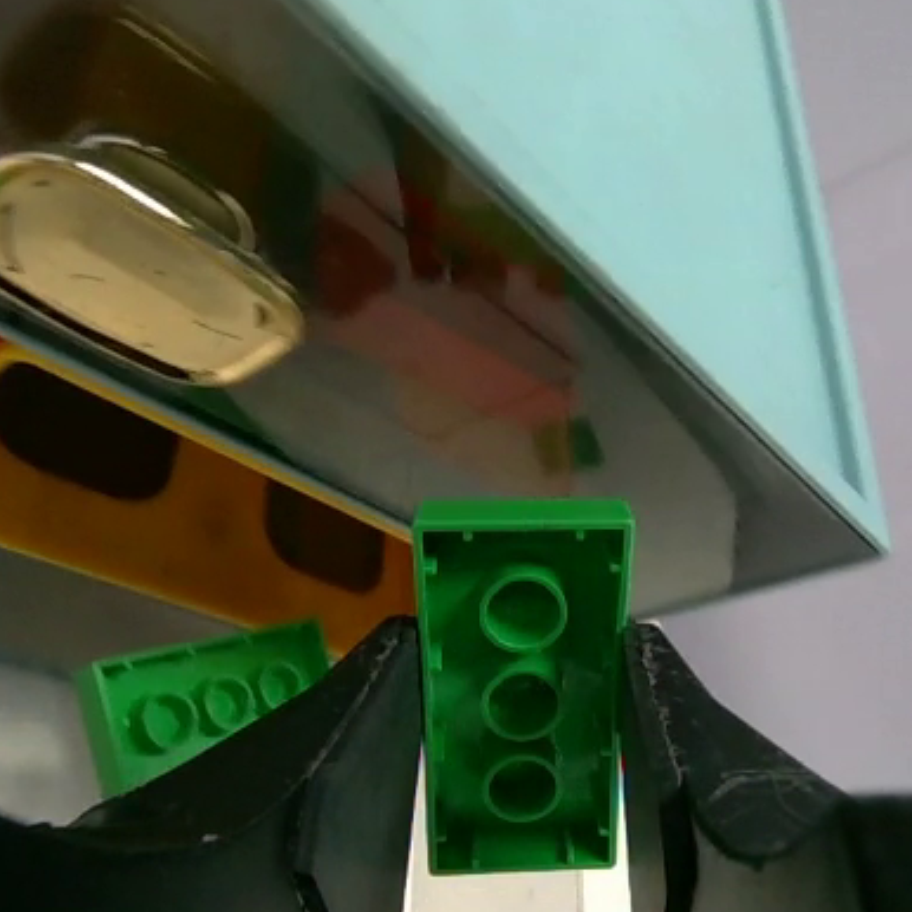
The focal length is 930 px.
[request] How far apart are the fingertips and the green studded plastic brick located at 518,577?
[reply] 2.3 cm
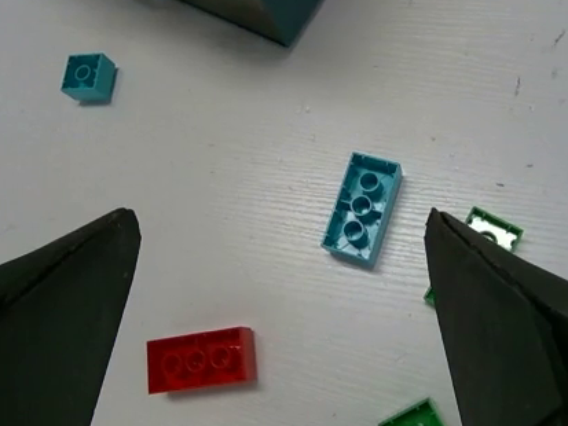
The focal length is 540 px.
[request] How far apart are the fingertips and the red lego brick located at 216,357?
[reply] 21.2 cm
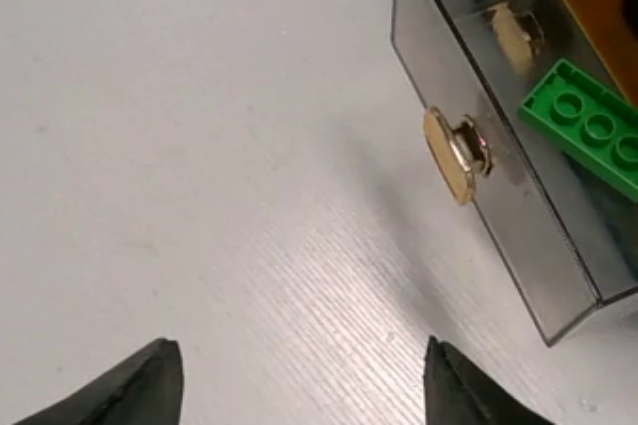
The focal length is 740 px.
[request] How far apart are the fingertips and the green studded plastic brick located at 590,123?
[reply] 22.1 cm
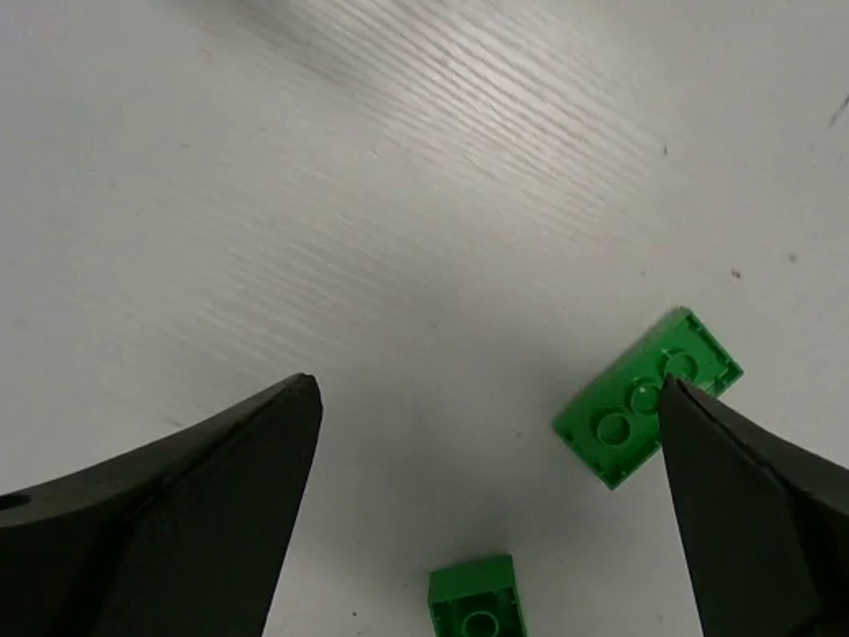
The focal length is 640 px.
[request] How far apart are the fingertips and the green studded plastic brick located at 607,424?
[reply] 9.4 cm
